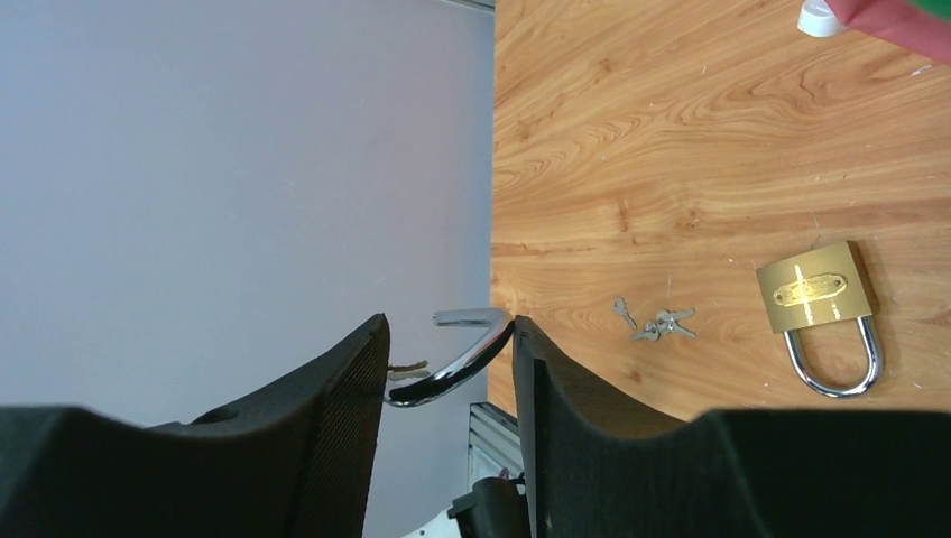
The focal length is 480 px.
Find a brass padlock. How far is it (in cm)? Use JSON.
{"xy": [813, 285], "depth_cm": 32.6}
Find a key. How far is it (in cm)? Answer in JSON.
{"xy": [622, 313], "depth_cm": 51.8}
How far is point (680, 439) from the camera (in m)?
0.04
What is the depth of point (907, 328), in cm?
29.2
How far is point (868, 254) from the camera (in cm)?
31.1
